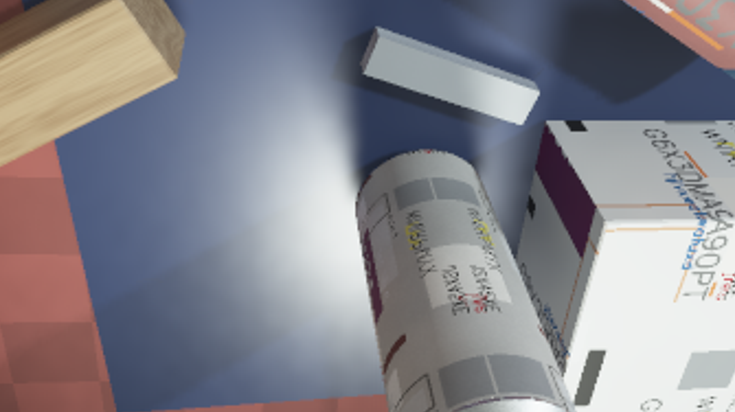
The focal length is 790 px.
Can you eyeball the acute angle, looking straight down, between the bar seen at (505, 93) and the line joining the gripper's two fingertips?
23 deg
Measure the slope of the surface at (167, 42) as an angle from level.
89 deg
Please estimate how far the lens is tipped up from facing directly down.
36 deg
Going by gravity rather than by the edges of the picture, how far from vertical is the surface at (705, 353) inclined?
90 deg
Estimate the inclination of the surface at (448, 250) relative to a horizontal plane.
90 deg
